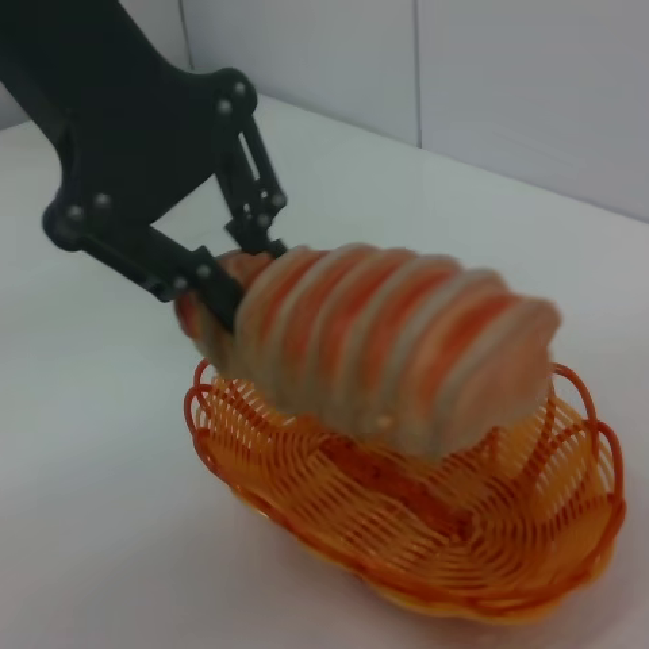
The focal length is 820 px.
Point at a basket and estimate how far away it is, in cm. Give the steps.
Pixel: (486, 534)
Endpoints: (233, 491), (623, 494)
Apparent span = √((623 − 233)² + (494 − 491)²) = 390 px
Physical span ≈ 13.9 cm
Depth = focal length × physical span / apparent span = 820 × 13.9 / 390 = 29.2 cm
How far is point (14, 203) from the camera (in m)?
0.72
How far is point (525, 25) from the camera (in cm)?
52.7
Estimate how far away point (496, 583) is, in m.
0.30
